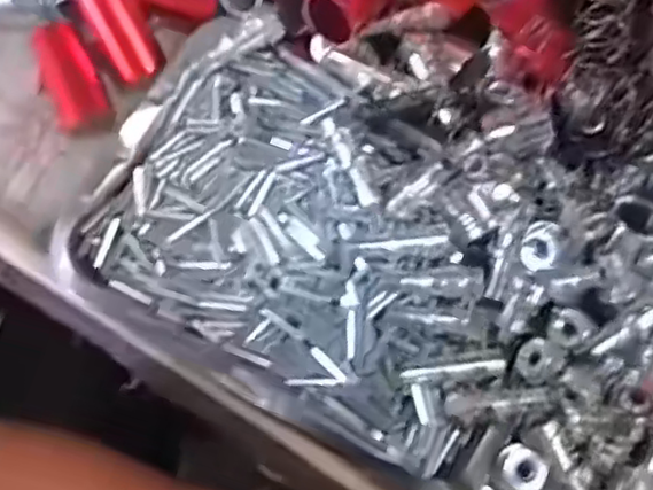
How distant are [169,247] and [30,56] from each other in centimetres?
14.4

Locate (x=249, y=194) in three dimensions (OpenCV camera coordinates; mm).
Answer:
(-43, -28, 421)

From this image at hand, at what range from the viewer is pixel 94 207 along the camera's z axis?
1.339 ft

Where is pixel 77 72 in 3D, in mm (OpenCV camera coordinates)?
(-141, -98, 431)

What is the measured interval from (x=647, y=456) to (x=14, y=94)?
40.0 cm

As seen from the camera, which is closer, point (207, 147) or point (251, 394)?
point (251, 394)

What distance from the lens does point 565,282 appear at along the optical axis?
0.38 m

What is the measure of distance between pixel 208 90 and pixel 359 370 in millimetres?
174

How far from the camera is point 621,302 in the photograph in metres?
0.37

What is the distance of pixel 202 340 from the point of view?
405 millimetres

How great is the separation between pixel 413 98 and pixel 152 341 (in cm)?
19.0

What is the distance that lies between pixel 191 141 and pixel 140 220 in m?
0.05

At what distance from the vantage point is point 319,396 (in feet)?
1.31

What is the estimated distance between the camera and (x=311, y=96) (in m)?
0.42

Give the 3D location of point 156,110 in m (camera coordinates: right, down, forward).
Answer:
(-0.093, -0.073, 0.415)

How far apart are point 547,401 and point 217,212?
0.646 feet

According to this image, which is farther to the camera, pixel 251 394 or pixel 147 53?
pixel 147 53

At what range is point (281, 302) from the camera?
1.351 ft

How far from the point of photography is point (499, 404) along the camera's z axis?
36.9cm

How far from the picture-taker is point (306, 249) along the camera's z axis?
16.30 inches

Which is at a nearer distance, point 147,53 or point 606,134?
point 606,134
